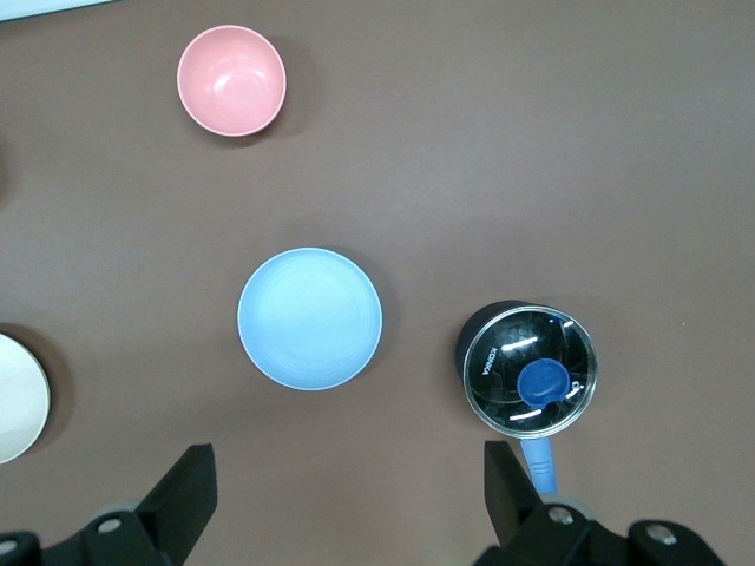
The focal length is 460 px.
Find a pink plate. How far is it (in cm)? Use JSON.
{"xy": [231, 73], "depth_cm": 61.6}
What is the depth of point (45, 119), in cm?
62.6
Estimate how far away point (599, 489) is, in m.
0.684
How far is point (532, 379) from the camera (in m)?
0.563
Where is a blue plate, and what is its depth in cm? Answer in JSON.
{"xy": [310, 315], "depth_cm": 65.2}
